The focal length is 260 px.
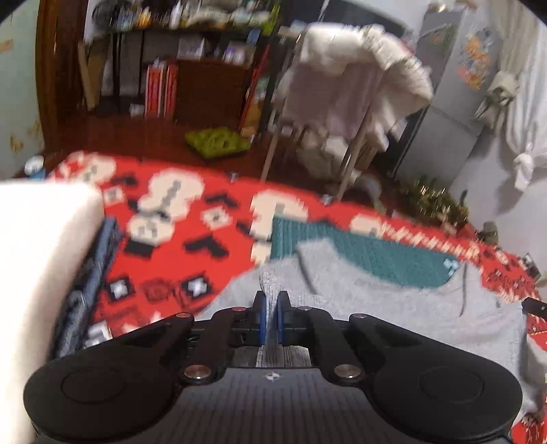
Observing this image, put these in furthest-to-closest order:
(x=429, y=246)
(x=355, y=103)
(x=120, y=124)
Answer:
1. (x=120, y=124)
2. (x=355, y=103)
3. (x=429, y=246)

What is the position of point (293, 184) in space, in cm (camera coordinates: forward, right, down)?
(129.5, 10.6, -27.8)

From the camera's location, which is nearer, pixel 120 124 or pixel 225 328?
pixel 225 328

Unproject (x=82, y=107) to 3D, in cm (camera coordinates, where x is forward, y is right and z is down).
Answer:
(160.4, -174.7, -119.7)

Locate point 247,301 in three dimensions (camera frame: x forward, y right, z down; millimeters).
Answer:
(196, -21, 50)

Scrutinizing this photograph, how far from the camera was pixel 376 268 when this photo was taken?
0.270 meters

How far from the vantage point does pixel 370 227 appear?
32.7cm

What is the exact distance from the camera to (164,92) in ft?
4.942

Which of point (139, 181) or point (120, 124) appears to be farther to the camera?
point (120, 124)

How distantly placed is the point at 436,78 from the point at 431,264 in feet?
5.004

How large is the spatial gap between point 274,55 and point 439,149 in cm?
123.1

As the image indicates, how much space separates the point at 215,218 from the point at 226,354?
21.1 centimetres

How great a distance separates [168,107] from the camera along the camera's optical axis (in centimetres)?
158.5

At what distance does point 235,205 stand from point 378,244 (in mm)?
182

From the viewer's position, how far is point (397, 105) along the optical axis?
2.642ft

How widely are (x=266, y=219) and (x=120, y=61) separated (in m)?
2.330

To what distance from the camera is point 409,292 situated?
0.782 feet

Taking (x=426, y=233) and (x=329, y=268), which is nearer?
(x=329, y=268)

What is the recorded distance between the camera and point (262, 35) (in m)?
1.168

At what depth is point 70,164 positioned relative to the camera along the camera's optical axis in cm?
27.3

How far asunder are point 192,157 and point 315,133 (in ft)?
2.636

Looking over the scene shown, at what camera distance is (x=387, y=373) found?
5.5 cm

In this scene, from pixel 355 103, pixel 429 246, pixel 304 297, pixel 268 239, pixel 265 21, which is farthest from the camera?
pixel 265 21
